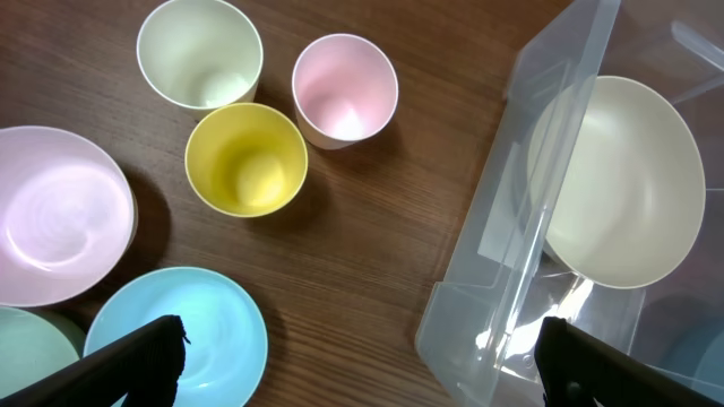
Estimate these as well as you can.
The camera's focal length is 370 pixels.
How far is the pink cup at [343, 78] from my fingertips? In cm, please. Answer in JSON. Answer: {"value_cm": 26.1}
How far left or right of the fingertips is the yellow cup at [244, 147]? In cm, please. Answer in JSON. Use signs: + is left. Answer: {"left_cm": 9.9}
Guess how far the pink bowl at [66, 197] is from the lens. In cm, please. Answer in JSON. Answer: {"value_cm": 28.3}
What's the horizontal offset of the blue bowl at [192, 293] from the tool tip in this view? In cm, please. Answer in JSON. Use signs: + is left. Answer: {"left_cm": 13.9}
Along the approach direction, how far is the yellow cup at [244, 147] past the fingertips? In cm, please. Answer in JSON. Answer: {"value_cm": 22.7}
